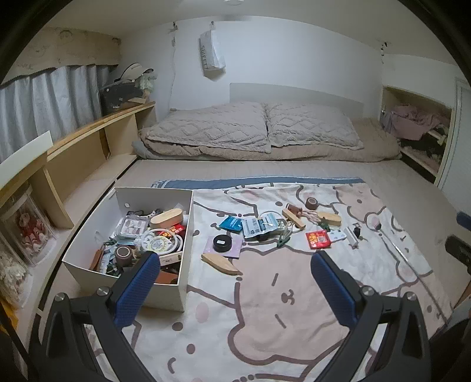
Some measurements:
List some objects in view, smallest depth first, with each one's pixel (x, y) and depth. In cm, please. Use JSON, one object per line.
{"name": "white storage box", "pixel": [89, 274], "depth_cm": 23.4}
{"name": "coiled white cable", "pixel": [178, 241], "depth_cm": 37.6}
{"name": "wooden comb", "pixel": [221, 263], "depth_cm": 40.6}
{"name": "red packet", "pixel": [178, 229], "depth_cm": 43.0}
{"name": "black round tape roll", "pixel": [221, 243], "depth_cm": 45.4}
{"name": "red packet", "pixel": [319, 239], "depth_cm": 46.6}
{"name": "purple square card", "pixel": [237, 240], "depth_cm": 48.4}
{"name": "blue packet", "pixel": [231, 223], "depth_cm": 52.3}
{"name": "black round tape roll", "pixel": [311, 203], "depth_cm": 57.5}
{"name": "gray quilted pillow", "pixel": [288, 124], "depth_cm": 95.3}
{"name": "gray quilted pillow", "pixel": [241, 125], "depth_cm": 95.4}

